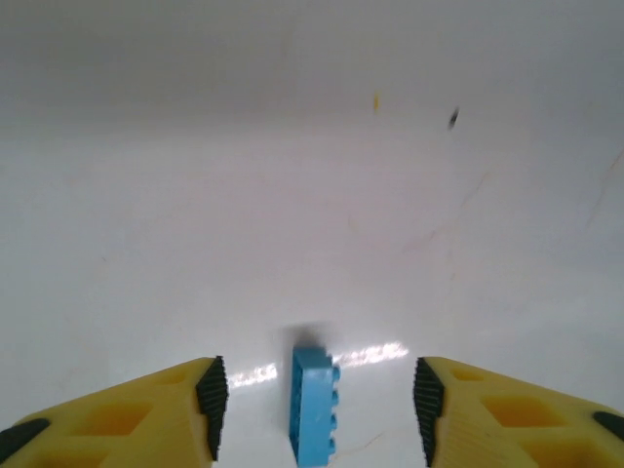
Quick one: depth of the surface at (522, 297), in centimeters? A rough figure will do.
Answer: 29 cm
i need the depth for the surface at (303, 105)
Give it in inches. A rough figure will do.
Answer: 9 in
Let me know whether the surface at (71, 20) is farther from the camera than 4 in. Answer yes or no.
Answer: yes
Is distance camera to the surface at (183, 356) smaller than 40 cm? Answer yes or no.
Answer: yes
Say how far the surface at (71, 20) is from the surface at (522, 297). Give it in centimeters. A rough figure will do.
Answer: 34 cm
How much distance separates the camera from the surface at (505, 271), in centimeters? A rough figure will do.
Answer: 29 cm
